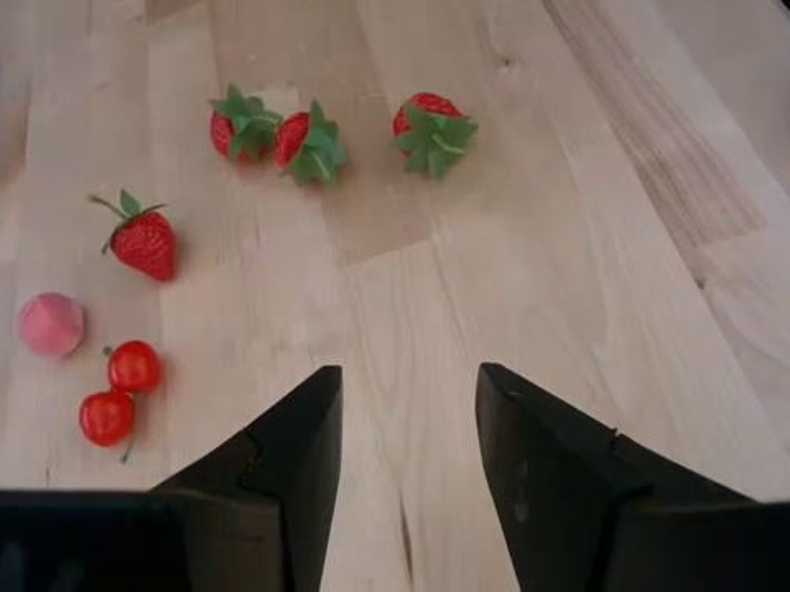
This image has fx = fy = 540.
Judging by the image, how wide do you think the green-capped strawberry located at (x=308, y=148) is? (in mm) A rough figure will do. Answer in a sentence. Side to side, the width of the green-capped strawberry located at (x=308, y=148) is about 32 millimetres.
